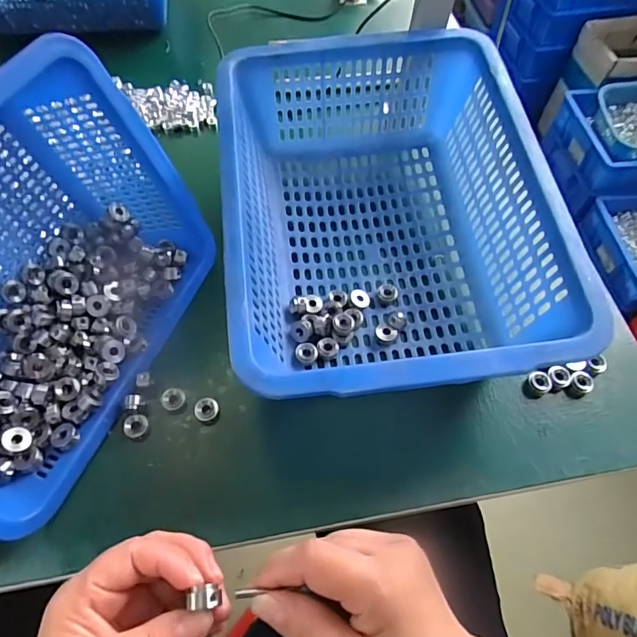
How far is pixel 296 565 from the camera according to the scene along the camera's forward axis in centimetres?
24.6

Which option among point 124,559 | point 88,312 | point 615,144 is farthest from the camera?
point 615,144

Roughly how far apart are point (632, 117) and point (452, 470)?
5.036 ft

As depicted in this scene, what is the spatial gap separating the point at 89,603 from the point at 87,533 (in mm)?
134

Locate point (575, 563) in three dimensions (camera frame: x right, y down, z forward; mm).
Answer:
(581, 552, 1088)

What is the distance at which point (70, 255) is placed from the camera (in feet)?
1.44

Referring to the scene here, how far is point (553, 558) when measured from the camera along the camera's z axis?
1.10m

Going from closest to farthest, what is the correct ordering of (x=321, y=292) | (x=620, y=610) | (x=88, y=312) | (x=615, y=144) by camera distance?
(x=88, y=312) → (x=321, y=292) → (x=620, y=610) → (x=615, y=144)

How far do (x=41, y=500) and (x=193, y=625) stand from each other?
18.1cm

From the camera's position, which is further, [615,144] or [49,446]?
[615,144]

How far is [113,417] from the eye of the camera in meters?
0.41

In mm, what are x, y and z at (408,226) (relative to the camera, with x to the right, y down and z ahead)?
(97, -100, 520)

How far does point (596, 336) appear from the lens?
331 millimetres

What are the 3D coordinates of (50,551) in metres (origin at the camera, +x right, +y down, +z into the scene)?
(-0.203, 0.176, 0.362)

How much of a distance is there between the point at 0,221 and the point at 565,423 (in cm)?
50.8

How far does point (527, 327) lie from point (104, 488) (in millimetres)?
372

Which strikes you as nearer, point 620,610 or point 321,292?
point 321,292

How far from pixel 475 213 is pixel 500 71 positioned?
0.423 ft

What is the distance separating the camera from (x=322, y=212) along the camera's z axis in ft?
1.72

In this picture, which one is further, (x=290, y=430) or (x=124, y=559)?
(x=290, y=430)

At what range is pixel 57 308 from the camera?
411 millimetres

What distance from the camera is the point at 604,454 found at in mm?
402

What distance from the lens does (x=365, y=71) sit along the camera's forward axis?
491 millimetres
